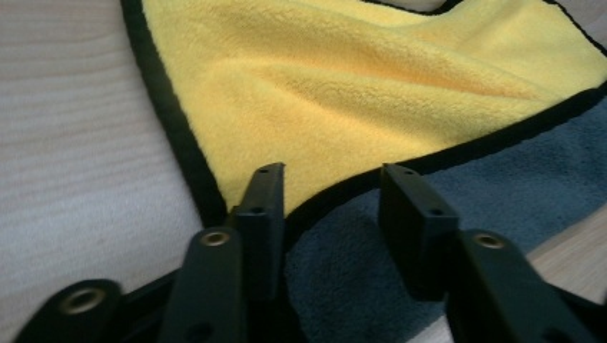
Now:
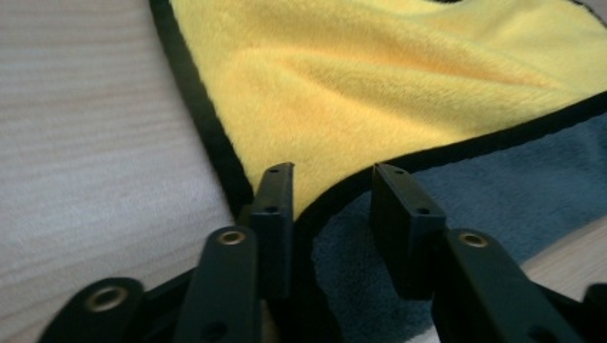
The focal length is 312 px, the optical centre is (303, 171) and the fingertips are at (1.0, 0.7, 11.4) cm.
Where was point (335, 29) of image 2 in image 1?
[313, 39]
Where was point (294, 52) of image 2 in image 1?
[271, 62]
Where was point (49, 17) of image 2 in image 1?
[15, 49]
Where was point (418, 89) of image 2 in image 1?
[396, 98]
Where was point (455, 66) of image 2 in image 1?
[437, 76]
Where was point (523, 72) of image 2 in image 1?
[503, 80]
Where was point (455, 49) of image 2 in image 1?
[436, 58]
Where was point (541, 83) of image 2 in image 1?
[522, 91]
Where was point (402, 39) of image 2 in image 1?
[382, 49]
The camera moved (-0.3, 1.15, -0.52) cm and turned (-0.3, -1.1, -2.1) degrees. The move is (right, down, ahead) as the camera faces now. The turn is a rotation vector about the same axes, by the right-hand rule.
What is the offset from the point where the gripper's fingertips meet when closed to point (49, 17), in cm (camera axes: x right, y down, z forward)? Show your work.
In image 1: (15, 49)
Lens distortion: small
With the camera's turn undone = (15, 49) rotated by (0.3, 1.1, 2.1) degrees = (30, 39)
Disparity in y = 39 - 17 = 22 px
Pixels from centre = 39 - 171 = -132 px
Depth = (focal length * move down - pixels from centre * move ahead) / disparity = (312 * 1.15 - (-132) * (-0.52)) / 22 = (358.8 - 68.64) / 22 = 290.16 / 22 = 13.2 cm
Right of the camera: about -10.9 cm
Down from the camera: about -6.6 cm
Offset = (right, down, depth) - fingertips = (-10.9, -6.6, 13.2) - (1.0, 0.7, 11.4) = (-11.9, -7.3, 1.8) cm
Between the fingers? no
